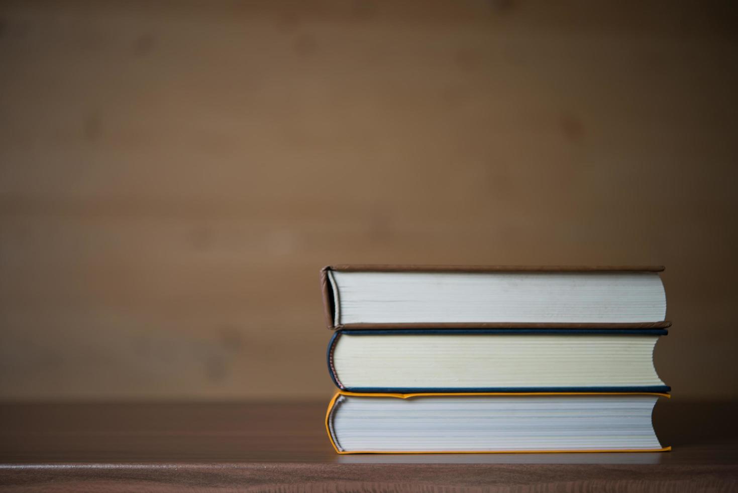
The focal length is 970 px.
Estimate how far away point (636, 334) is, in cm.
44.7
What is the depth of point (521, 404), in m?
0.442
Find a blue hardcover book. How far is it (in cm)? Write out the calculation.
Position in the image: (496, 360)
Edge pixels: (327, 360), (652, 360)
Apparent size = 652 - 327 = 325 px
Actual size: about 14.7 cm
Depth = focal length * actual size / apparent size = 970 * 14.7 / 325 = 43.9 cm
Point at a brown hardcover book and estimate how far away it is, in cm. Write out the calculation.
Position in the image: (494, 296)
Edge pixels: (323, 296), (662, 296)
Apparent size = 662 - 323 = 339 px
Actual size: about 15.3 cm
Depth = focal length * actual size / apparent size = 970 * 15.3 / 339 = 43.8 cm
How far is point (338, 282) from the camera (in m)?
0.436
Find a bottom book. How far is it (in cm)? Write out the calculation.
Position in the image: (494, 424)
Edge pixels: (325, 421), (650, 424)
Apparent size = sqrt((650 - 325)^2 + (424 - 421)^2) = 325 px
Actual size: about 14.8 cm
Depth = focal length * actual size / apparent size = 970 * 14.8 / 325 = 44.2 cm
